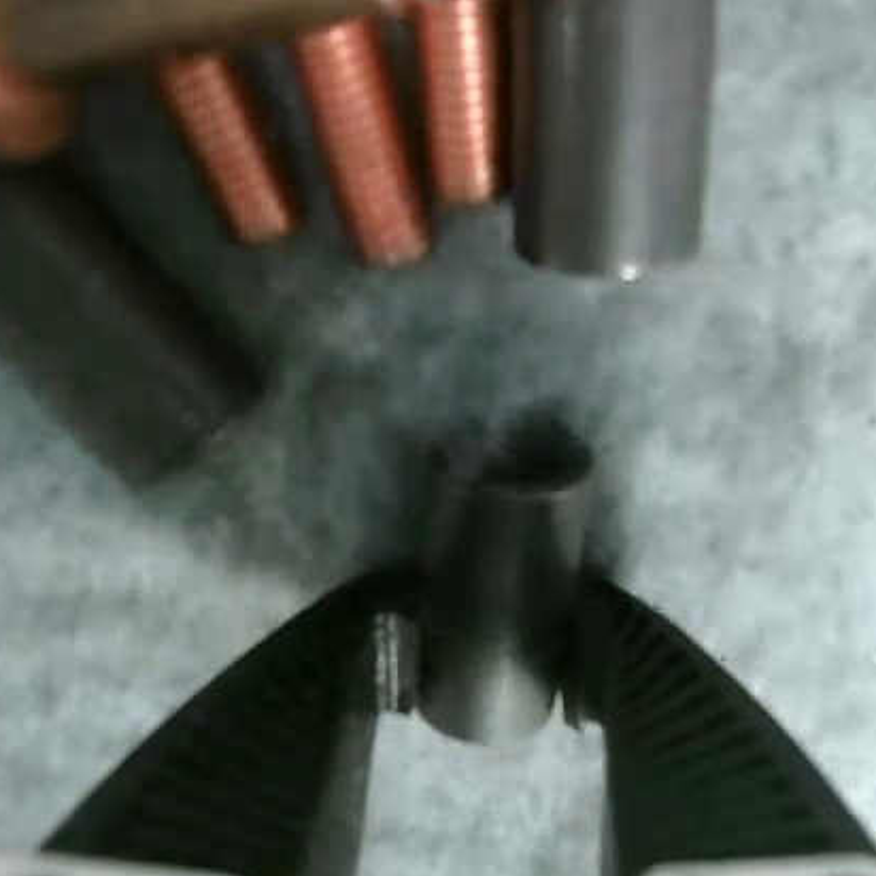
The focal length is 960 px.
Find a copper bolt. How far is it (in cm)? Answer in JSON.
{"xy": [343, 66], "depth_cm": 8.6}
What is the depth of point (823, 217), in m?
0.10
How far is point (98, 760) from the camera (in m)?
0.14
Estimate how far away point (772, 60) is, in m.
0.09
